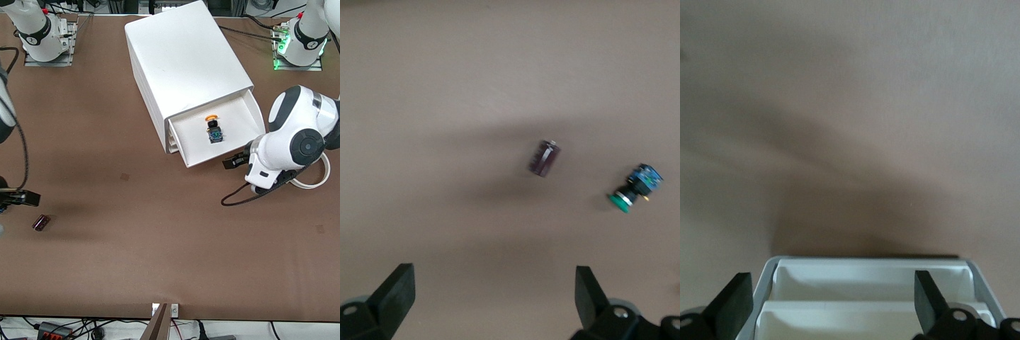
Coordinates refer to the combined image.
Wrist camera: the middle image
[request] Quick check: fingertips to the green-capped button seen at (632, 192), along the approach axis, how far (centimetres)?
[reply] 26.3 centimetres
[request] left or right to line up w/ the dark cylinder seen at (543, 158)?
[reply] Right
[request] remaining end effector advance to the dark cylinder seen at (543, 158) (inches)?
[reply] 10.2 inches
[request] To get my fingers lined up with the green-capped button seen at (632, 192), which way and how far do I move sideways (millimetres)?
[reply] 196 millimetres to the right
